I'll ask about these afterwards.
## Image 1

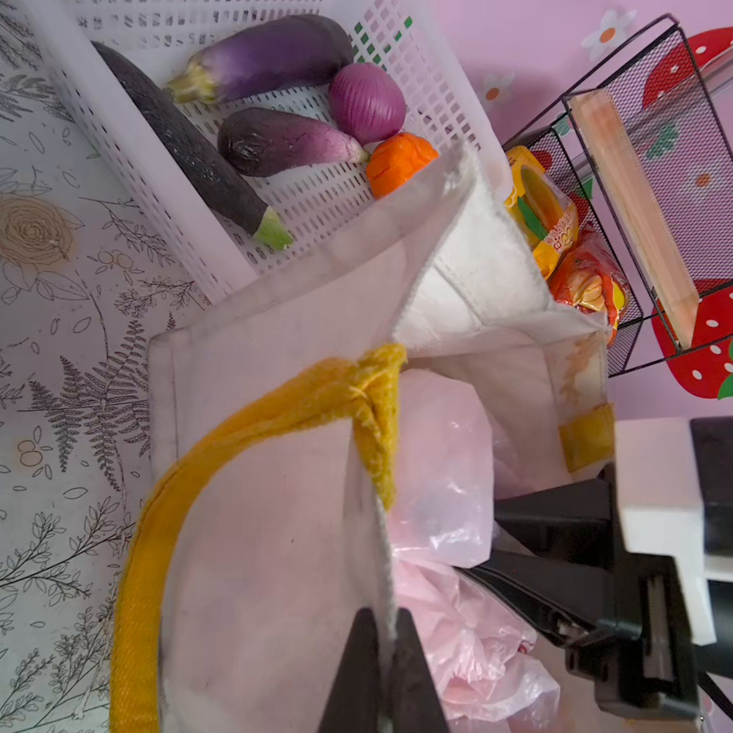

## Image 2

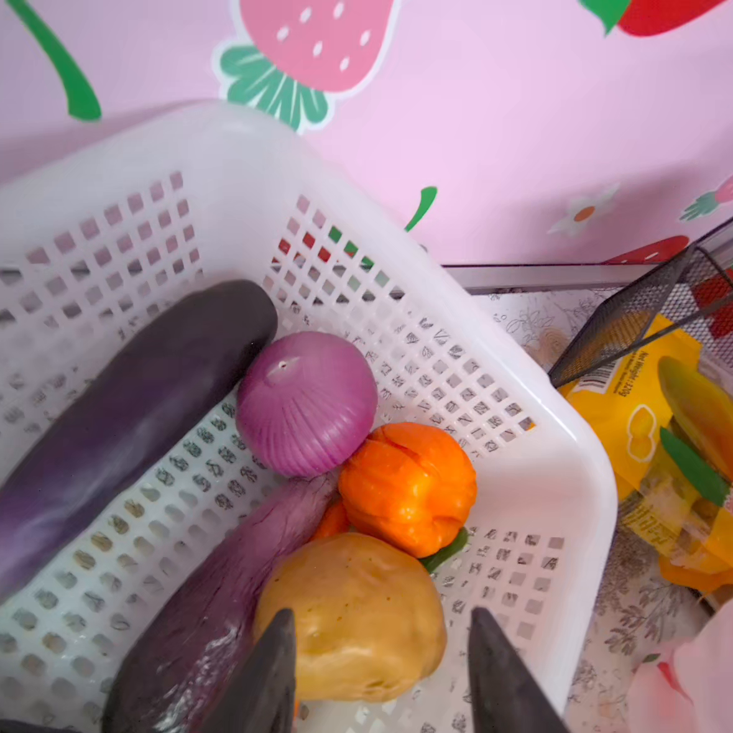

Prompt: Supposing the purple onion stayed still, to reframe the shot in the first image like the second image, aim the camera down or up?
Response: up

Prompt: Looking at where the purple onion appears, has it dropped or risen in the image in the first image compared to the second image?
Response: risen

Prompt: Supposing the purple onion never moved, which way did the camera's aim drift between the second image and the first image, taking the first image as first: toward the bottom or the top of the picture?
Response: the top

